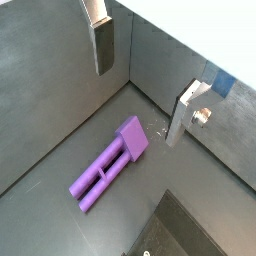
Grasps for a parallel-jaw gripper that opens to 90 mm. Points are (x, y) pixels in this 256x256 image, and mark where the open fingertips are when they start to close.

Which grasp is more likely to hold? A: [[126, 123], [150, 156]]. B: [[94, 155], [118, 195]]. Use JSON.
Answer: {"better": "B", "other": "slips"}

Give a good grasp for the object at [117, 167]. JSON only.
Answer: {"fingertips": [[99, 147], [130, 175]]}

